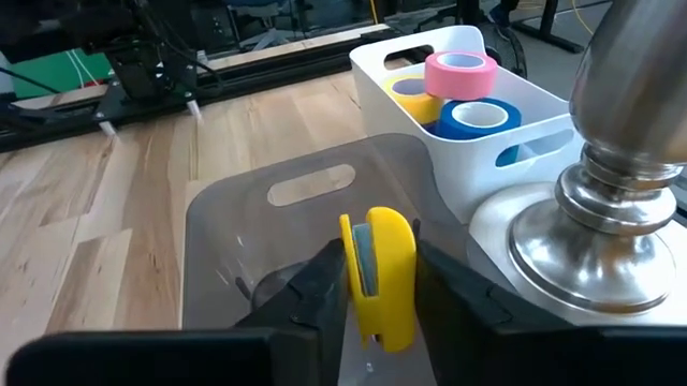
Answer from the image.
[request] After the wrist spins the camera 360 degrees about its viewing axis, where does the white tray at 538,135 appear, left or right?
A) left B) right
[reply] B
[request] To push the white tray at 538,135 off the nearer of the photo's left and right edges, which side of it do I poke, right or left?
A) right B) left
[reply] B
